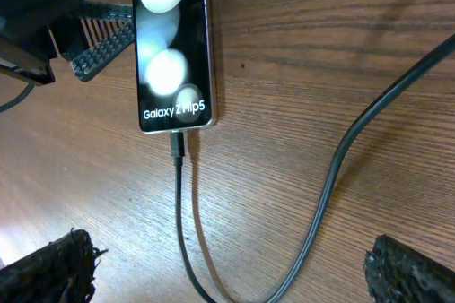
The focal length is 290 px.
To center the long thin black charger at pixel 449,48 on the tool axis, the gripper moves 8.7 cm to the right and 5.6 cm up.
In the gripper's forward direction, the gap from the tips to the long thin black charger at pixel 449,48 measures 5.1 cm.
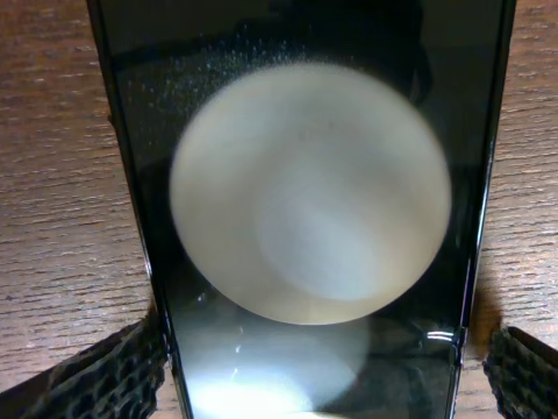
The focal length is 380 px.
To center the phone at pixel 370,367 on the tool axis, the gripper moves 1.0 cm to the right and 0.8 cm down.
